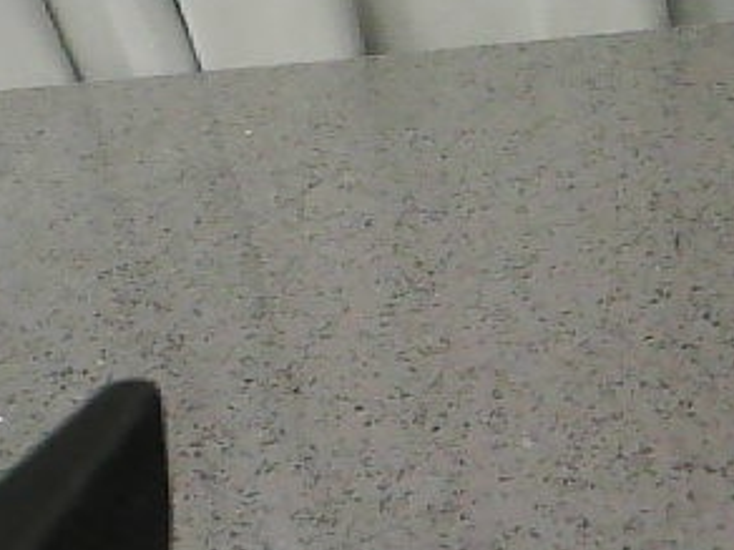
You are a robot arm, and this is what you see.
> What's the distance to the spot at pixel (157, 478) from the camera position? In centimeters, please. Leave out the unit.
11.1
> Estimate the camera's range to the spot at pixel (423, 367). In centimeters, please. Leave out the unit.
45.1
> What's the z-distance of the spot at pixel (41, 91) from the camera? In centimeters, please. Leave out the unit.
71.5
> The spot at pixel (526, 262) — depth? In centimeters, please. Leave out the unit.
48.7
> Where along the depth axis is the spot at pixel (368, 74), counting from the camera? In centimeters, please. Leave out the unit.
64.7
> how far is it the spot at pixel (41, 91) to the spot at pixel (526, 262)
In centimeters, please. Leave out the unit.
35.1
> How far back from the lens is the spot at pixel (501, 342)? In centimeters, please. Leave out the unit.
45.2
